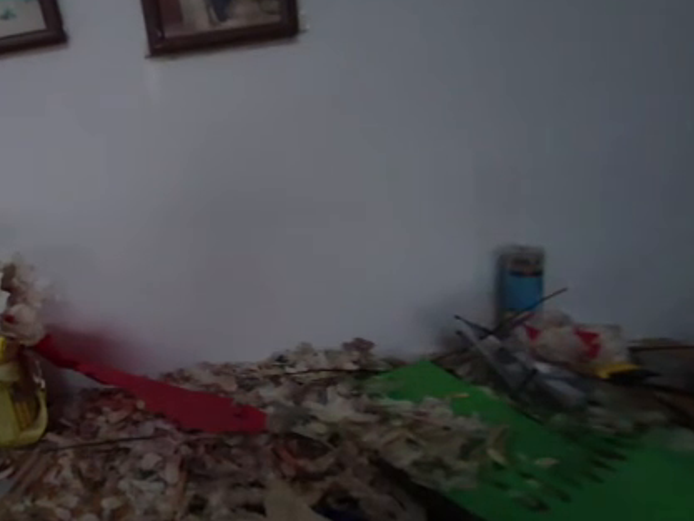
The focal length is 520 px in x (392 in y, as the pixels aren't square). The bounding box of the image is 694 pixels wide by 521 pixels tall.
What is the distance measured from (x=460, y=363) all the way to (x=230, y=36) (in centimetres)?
57.5

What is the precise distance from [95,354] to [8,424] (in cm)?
15.1

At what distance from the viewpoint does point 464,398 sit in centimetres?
65.8

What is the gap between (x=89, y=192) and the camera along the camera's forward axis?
555mm

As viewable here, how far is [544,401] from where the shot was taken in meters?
0.691

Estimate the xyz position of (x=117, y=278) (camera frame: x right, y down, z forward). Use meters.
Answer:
(-0.266, 0.031, 0.605)

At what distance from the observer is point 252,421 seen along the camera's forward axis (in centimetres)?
57.1

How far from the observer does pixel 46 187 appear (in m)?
0.529

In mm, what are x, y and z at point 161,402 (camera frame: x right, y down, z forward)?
(-199, 222, 580)

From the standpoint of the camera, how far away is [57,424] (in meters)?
0.544

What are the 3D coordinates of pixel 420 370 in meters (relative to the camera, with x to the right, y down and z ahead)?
(0.072, 0.167, 0.690)

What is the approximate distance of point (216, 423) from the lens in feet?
1.837

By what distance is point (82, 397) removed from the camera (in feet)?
1.976

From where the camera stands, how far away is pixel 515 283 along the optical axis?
2.475ft
